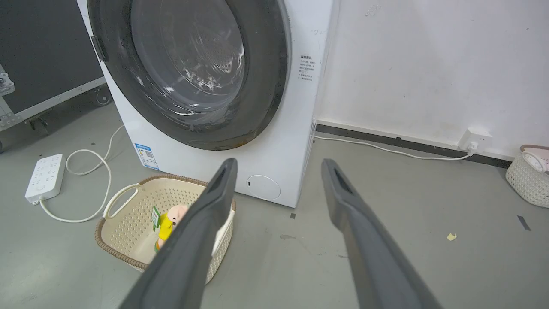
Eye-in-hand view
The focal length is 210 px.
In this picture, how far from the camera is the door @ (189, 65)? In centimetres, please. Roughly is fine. 54 cm
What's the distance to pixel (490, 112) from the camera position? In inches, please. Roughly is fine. 33 in
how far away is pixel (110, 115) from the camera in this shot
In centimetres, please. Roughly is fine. 117 cm
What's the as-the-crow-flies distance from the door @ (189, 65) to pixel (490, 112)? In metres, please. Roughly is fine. 1.15 m
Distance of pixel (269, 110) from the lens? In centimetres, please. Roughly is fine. 44 cm
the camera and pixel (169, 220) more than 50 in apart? no
